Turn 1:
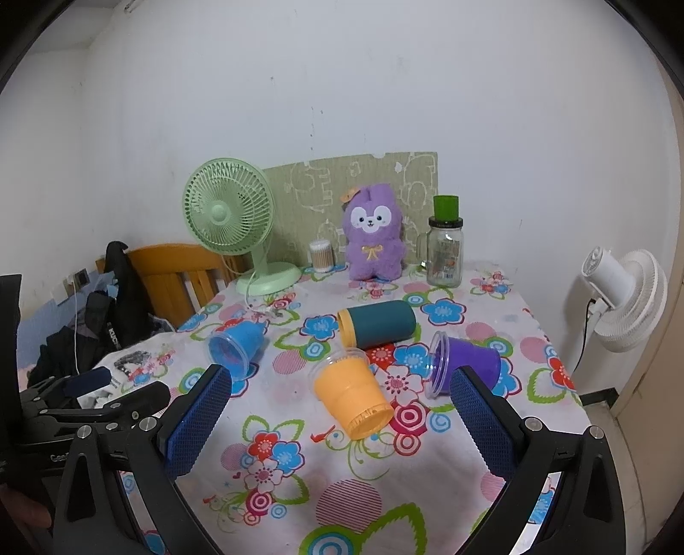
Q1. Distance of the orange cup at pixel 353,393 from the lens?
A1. 24.1 centimeters

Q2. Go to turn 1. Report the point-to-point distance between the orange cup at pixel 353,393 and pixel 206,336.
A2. 35.4 centimeters

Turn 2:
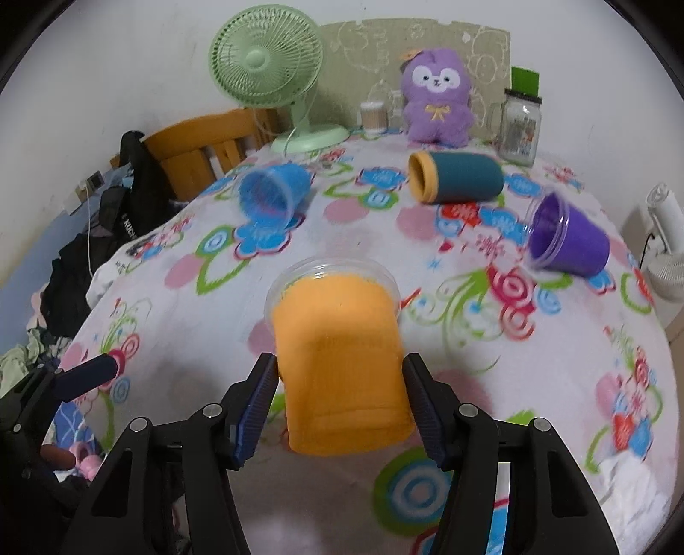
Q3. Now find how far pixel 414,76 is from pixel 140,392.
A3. 61.4 centimeters

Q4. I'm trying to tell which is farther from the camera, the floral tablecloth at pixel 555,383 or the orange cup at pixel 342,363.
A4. The floral tablecloth

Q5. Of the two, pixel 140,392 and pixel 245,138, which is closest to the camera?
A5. Pixel 140,392

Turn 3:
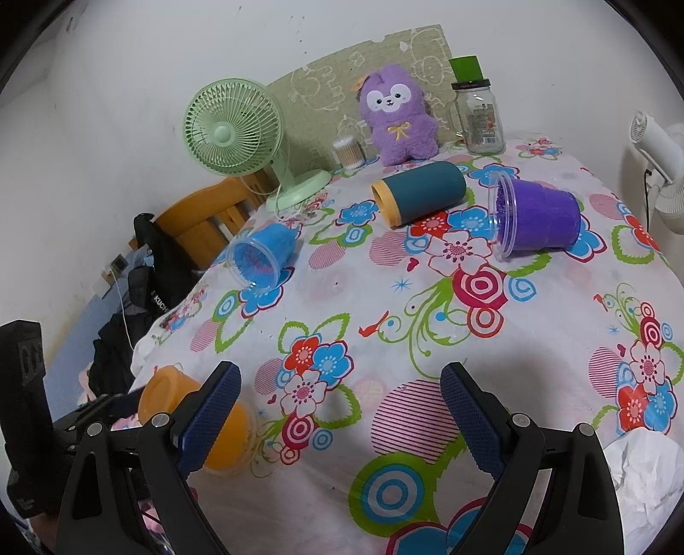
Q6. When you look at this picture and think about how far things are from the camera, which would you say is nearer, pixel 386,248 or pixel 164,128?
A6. Pixel 386,248

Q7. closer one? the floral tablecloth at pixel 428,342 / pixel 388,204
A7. The floral tablecloth at pixel 428,342

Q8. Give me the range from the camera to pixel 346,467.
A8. 14.1 centimeters

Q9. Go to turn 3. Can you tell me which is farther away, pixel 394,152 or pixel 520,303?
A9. Pixel 394,152

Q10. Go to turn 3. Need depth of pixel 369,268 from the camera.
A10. 27.3 centimeters

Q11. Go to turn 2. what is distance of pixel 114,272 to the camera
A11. 40.8 centimeters

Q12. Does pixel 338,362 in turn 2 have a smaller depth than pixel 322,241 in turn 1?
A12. Yes

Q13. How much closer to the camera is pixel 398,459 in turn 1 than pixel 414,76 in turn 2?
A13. 14.1 centimeters

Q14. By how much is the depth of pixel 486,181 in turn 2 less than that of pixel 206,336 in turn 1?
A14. 21.8 centimeters

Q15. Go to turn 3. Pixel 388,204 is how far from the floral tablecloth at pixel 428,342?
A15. 16.4 centimeters

